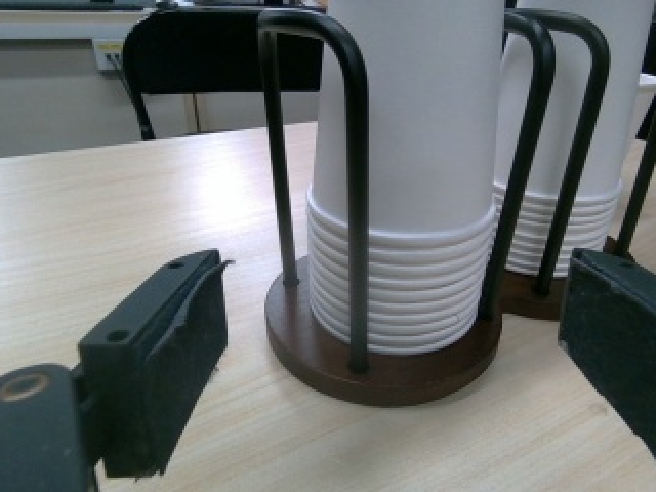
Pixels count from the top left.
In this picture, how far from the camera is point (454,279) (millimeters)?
163 mm

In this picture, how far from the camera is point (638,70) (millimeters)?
188 mm

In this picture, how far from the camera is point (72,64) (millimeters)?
1258 mm

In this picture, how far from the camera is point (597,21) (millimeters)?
171 mm

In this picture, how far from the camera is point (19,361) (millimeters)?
191 mm

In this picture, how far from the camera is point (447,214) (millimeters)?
150 mm

